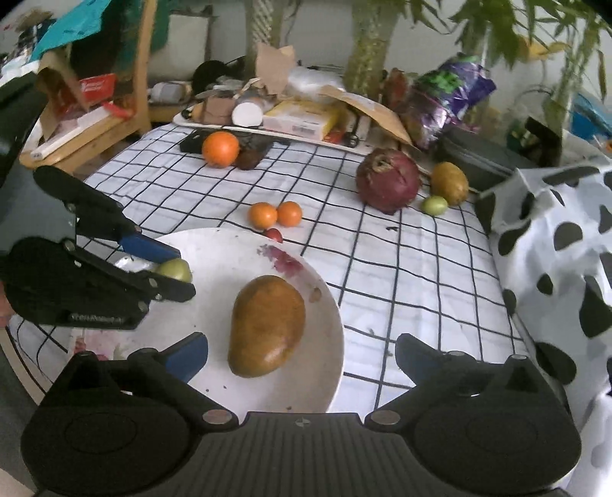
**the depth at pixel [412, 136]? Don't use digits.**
Forty-three centimetres.

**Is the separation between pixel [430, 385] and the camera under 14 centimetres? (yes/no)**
Yes.

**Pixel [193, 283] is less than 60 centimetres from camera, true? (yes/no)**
Yes.

